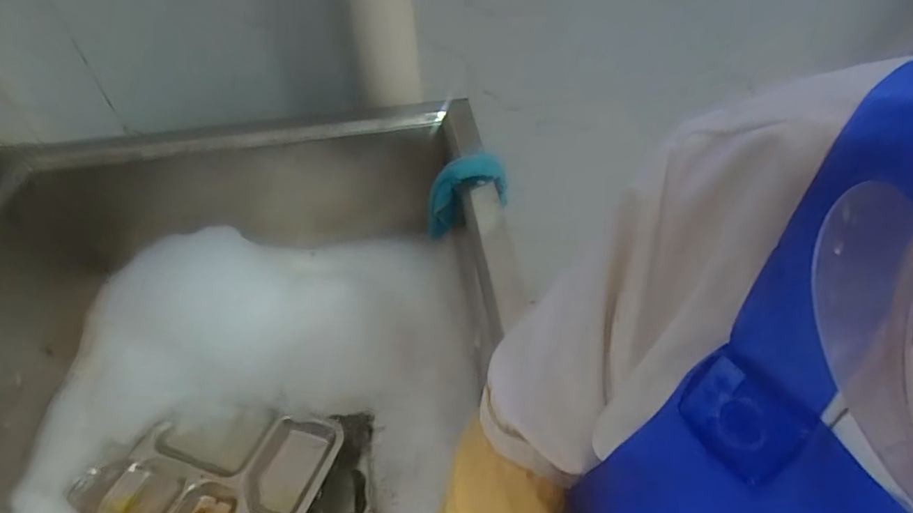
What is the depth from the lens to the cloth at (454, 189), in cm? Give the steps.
Opposite edges: (428, 214), (505, 175)
Physical size across the line of sight ≈ 13.8 cm
Size in the image = √((505 - 428)² + (214 - 175)²) = 86 px
Focal length ≈ 530 px
Distance = focal length · physical size / size in the image = 530 · 13.8 / 86 = 85.0 cm
